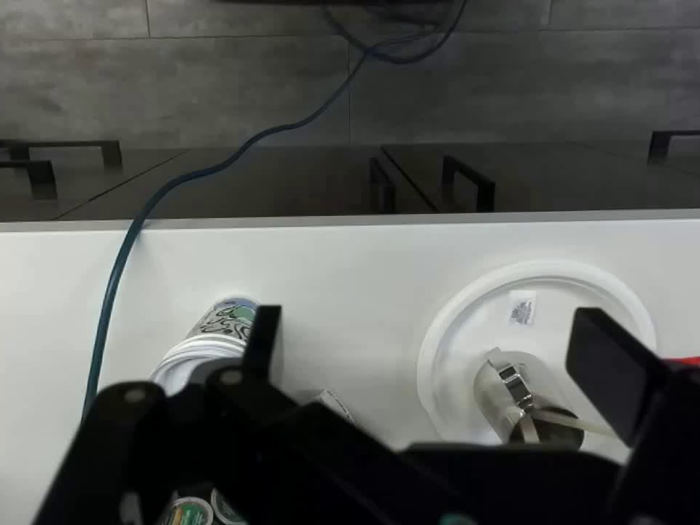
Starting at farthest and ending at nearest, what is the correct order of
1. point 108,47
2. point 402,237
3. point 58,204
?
point 108,47 → point 58,204 → point 402,237

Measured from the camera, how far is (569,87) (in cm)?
127.4

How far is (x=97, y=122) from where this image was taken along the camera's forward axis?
1.249 m

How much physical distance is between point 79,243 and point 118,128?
2.920ft

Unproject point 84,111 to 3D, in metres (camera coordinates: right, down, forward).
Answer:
(-0.627, -0.356, 1.237)

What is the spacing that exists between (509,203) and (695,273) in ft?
0.626

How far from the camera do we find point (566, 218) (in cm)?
50.8

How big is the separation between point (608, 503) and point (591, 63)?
4.536 ft

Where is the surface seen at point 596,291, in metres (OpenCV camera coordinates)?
(0.226, 0.027, 0.504)

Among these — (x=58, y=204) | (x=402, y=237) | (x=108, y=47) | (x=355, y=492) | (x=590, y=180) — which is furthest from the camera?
(x=108, y=47)

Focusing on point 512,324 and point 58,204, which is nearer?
point 512,324

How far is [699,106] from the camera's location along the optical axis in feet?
4.286

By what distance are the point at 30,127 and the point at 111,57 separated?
26.6cm

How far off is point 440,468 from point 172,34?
129.3cm

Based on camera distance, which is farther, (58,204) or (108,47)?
(108,47)

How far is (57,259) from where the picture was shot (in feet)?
1.582

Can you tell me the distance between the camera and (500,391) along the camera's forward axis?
490mm

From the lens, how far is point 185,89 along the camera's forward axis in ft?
4.041

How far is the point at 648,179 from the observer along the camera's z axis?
2.651 ft

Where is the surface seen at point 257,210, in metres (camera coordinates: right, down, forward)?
(-0.099, -0.055, 0.563)

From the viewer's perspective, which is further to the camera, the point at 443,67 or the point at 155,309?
the point at 443,67

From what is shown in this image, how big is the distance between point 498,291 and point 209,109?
37.87 inches

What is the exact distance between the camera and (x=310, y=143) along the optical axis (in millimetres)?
1285
